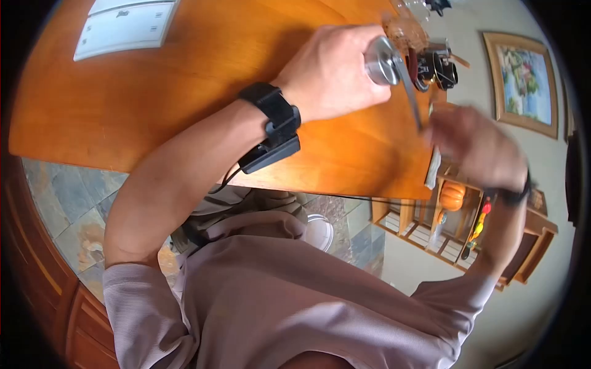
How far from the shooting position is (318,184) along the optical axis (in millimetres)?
290

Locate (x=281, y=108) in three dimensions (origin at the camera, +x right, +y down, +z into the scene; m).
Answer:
(-0.007, -0.056, 0.144)

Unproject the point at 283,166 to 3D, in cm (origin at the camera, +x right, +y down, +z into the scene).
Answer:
(-1.0, -1.6, 24.9)

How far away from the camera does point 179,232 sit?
31.5 cm

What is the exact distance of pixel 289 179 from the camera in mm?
260

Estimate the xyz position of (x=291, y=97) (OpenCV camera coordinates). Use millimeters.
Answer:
(0, -67, 147)

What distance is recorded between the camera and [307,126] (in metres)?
0.247

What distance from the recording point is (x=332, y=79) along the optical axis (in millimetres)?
139

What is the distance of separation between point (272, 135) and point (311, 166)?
0.127m

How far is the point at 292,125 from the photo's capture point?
15.7 cm

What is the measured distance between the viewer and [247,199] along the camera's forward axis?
406 millimetres

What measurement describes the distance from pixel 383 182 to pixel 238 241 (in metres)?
0.320

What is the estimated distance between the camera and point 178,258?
1.025ft

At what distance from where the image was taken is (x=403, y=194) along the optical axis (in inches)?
17.26

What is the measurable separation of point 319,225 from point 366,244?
101.8 cm

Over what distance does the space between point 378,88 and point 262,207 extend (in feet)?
1.111

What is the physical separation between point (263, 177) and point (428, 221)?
165.8 cm
